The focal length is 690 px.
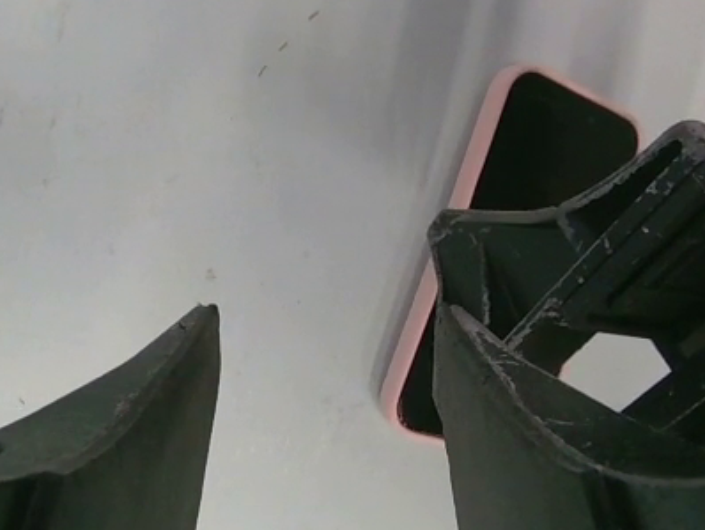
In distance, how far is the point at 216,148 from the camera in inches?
9.18

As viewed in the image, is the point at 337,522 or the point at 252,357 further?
the point at 337,522

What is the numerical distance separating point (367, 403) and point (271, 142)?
0.107 meters

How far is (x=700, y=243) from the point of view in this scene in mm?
144

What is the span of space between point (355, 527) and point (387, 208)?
128mm

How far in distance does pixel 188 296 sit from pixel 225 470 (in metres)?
0.067

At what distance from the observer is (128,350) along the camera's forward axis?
0.765 ft

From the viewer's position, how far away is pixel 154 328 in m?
0.235

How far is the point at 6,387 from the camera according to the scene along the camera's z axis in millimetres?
220

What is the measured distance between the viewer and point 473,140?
0.887 ft

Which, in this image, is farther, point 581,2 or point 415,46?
point 581,2

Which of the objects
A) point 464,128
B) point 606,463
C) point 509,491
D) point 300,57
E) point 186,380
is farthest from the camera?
point 464,128

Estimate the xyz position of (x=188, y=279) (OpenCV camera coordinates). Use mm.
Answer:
(-57, 4, 237)

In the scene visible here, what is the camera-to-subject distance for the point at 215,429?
25.0 centimetres

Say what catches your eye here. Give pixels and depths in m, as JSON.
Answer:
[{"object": "cased phone", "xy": [542, 148], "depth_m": 0.277}]

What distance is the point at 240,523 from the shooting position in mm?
260

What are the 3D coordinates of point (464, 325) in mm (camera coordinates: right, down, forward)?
(21, 11, 133)

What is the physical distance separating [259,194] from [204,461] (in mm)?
125
